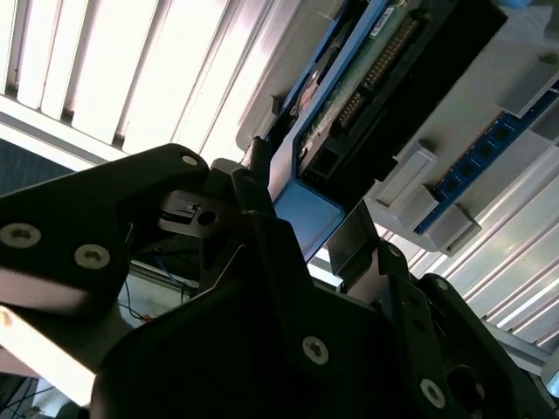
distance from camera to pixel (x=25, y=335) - 6 cm
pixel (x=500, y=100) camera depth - 24 cm
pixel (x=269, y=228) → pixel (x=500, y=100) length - 23 cm
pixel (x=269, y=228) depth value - 9 cm
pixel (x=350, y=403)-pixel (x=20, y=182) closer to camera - pixel (x=350, y=403)
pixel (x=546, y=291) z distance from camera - 34 cm
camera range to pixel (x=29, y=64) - 24 cm
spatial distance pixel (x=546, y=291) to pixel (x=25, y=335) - 43 cm
